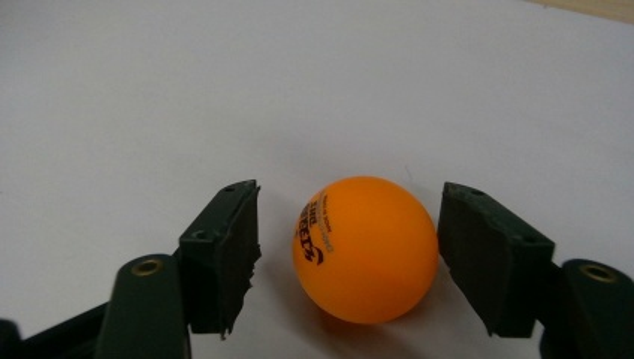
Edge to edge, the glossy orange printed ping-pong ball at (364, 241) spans 3.8 cm.
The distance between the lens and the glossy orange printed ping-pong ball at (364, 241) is 7.8 cm.
